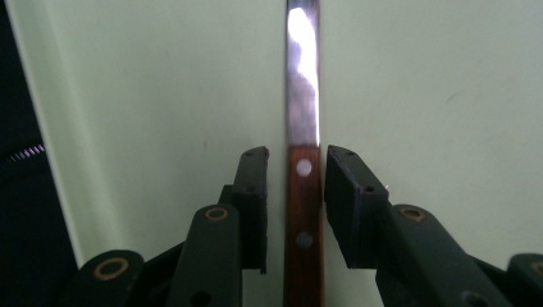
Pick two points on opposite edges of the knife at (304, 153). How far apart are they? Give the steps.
Physical span: about 1.2 cm
Endpoints: (287, 153), (319, 153)
Span in the image = 319 - 287 = 32 px
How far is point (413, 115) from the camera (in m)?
0.119
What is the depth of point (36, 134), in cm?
12.7
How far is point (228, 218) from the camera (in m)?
0.068
